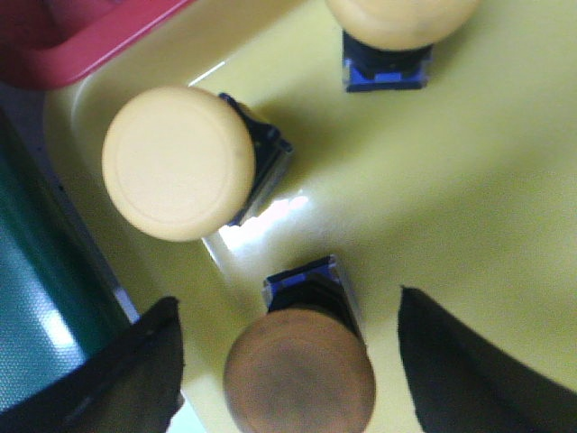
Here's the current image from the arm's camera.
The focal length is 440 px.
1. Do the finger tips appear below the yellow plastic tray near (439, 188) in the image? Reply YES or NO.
YES.
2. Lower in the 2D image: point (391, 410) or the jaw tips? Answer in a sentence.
In the 2D image, point (391, 410) appears lower than the jaw tips.
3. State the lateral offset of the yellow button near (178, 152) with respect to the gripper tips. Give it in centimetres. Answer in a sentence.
The lateral shift required before the jaws line up with the yellow button near (178, 152) is 3 centimetres left.
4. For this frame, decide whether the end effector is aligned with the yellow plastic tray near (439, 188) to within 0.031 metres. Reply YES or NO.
NO
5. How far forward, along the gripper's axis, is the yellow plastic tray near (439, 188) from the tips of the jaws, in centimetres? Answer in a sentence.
To be level with the yellow plastic tray near (439, 188), the gripper must still advance 7 centimetres.
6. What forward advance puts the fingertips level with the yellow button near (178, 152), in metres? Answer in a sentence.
Moving straight along its axis, the tool tip reaches the level of the yellow button near (178, 152) after 0.01 metres.
